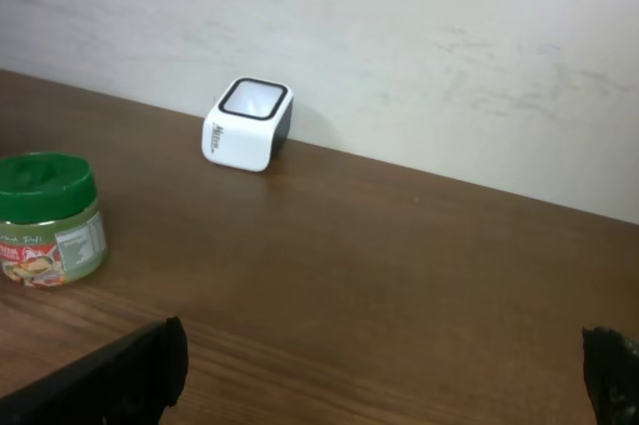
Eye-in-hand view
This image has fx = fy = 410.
**Whether the jar at pixel (39, 206) is to the gripper's right. Return a boolean.**
false

**How far past the fingertips, in the pointing direction, is the jar at pixel (39, 206) in centimeters? A rough figure will do. Number only.**
17

